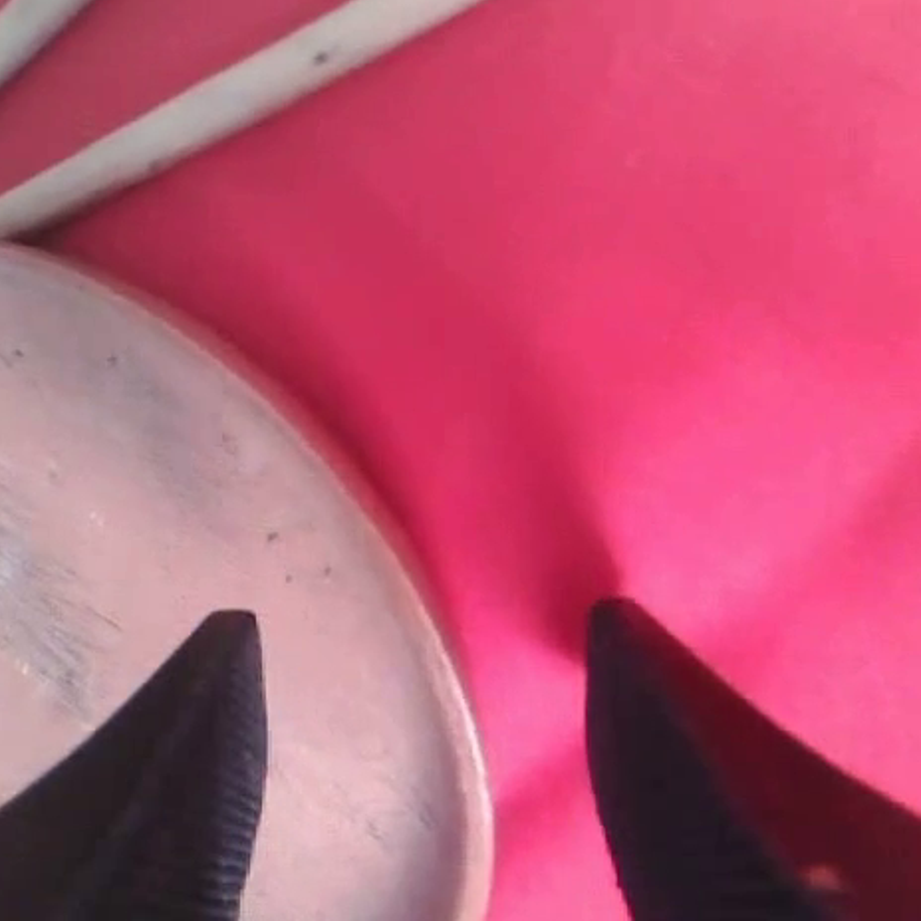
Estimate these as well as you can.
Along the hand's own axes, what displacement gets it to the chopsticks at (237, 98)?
left by 2.3 centimetres, up by 6.7 centimetres and forward by 2.7 centimetres
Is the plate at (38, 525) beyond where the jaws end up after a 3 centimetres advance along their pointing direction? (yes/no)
yes
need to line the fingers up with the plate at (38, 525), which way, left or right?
left
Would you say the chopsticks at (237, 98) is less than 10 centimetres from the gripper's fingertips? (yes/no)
yes
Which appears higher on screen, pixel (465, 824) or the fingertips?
the fingertips
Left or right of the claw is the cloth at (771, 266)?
right
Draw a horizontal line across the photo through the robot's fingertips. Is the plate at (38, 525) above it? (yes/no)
yes
